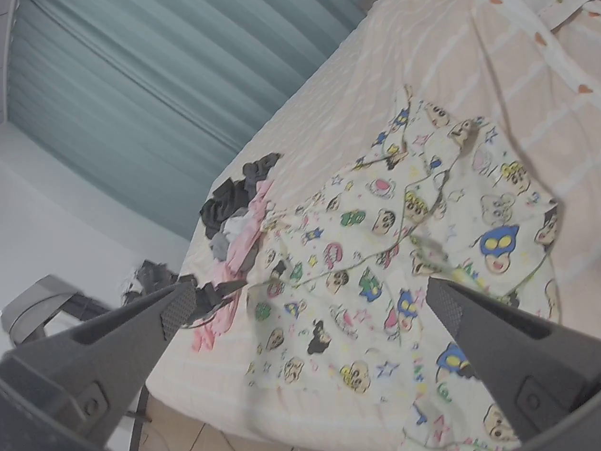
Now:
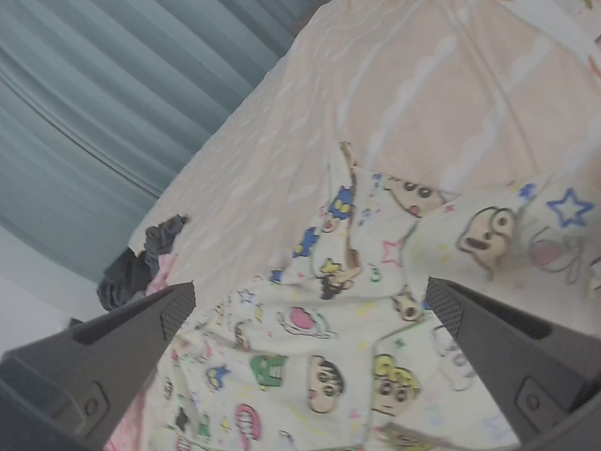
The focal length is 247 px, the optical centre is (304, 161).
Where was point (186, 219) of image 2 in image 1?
[280, 155]
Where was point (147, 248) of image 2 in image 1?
[246, 178]
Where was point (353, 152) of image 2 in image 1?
[411, 89]
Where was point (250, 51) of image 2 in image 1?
[322, 25]
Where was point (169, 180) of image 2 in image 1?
[251, 134]
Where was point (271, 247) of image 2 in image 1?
[358, 151]
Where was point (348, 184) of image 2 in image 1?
[406, 107]
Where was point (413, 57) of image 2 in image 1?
[445, 36]
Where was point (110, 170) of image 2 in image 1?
[196, 126]
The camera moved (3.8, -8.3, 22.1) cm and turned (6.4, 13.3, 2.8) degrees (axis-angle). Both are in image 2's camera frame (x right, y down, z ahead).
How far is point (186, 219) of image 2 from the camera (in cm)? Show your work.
Same point in image 1: (280, 155)
Lens distortion: too large to triangulate
Depth by eye ≈ 71.1 cm
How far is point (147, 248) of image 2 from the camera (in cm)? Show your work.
Same point in image 1: (246, 178)
Lens distortion: too large to triangulate
Depth by eye ≈ 66.5 cm
